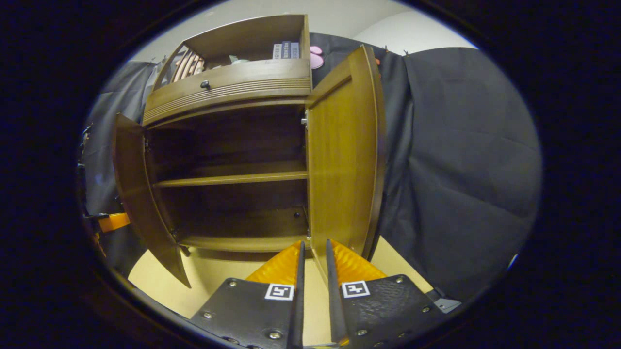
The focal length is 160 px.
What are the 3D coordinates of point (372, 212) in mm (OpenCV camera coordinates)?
(60, 38, 140)

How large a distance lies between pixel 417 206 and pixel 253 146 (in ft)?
3.551

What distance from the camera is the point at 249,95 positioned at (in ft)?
0.996

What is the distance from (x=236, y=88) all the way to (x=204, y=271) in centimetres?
71.1

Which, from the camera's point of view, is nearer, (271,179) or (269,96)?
(269,96)

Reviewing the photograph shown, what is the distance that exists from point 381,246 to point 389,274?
6.96 inches

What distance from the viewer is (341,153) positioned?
20.0cm

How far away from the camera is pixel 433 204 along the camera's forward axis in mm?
722

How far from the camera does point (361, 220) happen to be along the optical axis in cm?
16.0

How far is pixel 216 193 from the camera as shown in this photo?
705 mm

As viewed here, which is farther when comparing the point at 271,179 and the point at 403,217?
the point at 403,217

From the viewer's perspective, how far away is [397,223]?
1070mm

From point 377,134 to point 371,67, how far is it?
7.2cm

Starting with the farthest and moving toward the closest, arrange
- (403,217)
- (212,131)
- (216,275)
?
(403,217) > (212,131) > (216,275)

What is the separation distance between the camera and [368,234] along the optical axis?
150 millimetres

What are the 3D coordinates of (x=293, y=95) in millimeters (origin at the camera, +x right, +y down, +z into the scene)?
(-41, -228, 331)

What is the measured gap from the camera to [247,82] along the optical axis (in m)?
0.295

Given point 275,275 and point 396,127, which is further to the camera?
point 396,127

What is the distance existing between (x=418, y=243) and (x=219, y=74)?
4.720ft

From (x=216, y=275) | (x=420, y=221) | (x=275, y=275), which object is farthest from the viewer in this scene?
(x=420, y=221)

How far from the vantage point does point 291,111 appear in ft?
1.577

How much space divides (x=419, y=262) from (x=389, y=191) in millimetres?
696

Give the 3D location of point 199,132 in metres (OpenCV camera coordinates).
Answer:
(-0.508, -0.235, 0.548)
